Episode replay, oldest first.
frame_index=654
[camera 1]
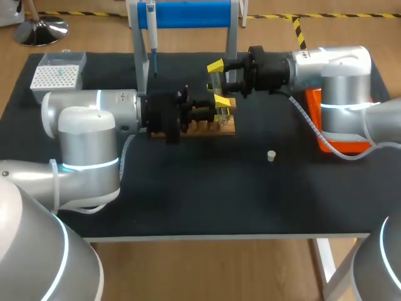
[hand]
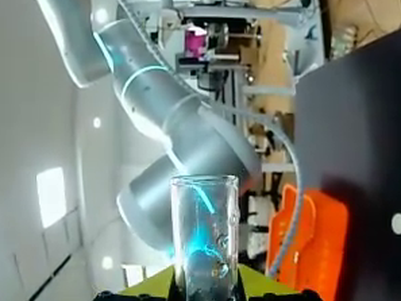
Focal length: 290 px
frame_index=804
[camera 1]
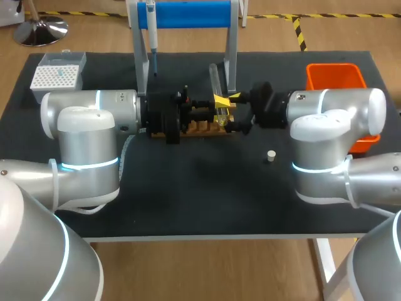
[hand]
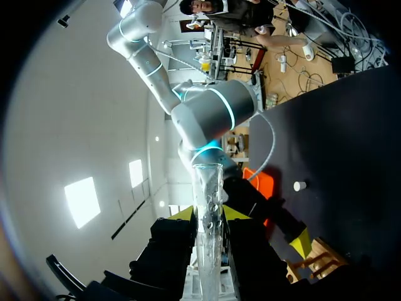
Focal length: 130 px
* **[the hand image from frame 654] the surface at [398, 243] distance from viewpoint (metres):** 0.27
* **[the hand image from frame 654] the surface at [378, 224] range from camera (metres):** 0.31
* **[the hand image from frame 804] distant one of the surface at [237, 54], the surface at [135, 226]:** surface at [237, 54]
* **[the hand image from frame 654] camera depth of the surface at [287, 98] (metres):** 2.97
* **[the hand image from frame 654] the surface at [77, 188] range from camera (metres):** 3.70
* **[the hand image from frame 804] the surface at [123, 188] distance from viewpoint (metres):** 2.33
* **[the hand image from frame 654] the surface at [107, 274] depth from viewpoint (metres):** 4.44
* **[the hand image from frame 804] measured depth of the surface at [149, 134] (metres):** 3.68
